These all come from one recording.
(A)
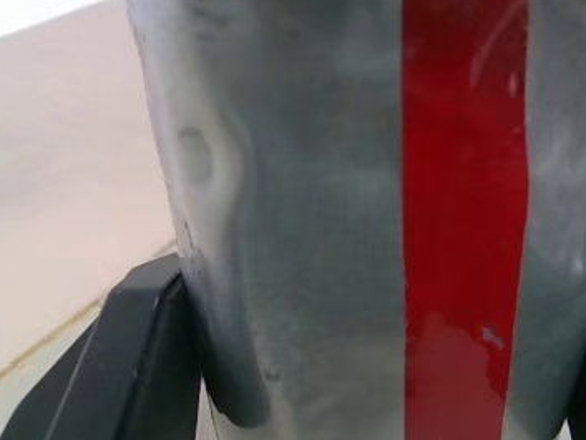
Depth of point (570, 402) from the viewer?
8 cm
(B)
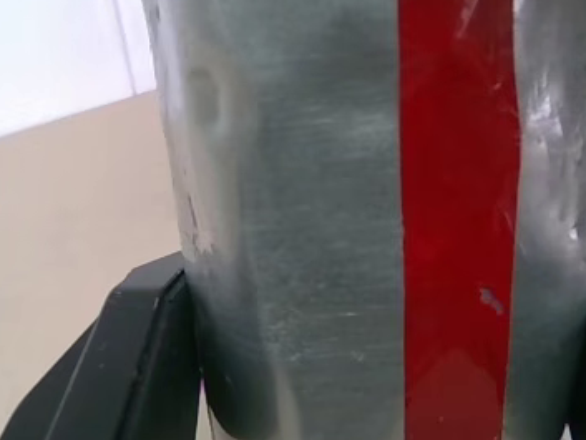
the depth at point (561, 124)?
6 cm
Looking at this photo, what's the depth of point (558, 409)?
8 cm
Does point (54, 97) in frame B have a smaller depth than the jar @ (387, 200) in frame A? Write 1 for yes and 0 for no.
0
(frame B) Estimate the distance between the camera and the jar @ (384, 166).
6 cm
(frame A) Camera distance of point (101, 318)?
8 cm
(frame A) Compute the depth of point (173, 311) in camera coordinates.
8 cm
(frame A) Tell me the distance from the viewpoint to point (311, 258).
6 cm
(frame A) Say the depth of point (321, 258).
6 cm
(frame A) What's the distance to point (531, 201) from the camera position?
6 cm
